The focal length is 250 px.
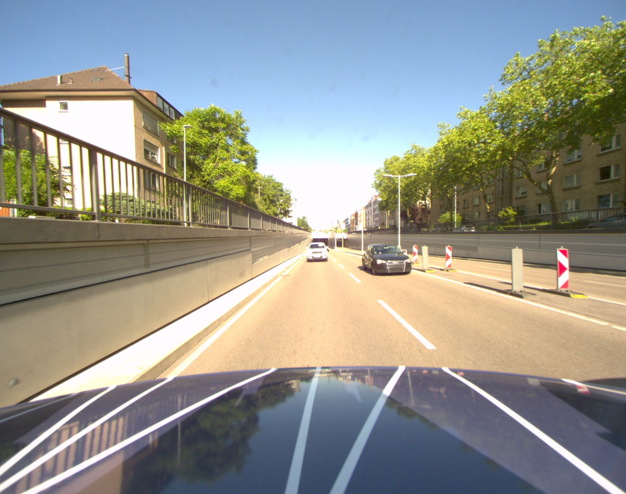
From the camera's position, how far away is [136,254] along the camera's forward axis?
371 centimetres

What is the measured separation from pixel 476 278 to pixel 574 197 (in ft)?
90.4

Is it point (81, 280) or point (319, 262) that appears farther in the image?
point (319, 262)

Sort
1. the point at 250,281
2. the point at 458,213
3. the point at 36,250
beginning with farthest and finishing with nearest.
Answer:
the point at 458,213, the point at 250,281, the point at 36,250

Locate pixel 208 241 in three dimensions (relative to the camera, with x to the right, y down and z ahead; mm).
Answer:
(-2423, -128, 5792)

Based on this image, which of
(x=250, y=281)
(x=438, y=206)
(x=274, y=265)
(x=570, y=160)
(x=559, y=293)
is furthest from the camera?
(x=438, y=206)

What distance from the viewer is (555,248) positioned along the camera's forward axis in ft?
47.1

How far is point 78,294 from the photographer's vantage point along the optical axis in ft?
9.35

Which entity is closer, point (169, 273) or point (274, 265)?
point (169, 273)

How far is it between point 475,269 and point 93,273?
16707 millimetres

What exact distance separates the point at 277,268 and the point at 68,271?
12.9 m

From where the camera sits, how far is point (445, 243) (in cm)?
2706

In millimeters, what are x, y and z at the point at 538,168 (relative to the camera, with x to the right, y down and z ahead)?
(28658, -9959, 30425)

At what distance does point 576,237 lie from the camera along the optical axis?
43.1 feet

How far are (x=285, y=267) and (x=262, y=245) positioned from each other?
4.84 m

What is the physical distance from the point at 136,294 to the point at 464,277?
11.6 meters

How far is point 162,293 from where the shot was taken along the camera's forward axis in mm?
4256

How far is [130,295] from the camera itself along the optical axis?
139 inches

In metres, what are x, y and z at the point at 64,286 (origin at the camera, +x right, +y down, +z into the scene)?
(-2.62, 0.41, 2.68)

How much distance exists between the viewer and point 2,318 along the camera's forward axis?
2178mm

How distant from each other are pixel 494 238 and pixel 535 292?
14.7 meters

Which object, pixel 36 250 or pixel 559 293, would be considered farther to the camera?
pixel 559 293

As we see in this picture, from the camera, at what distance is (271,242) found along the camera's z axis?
14200 mm
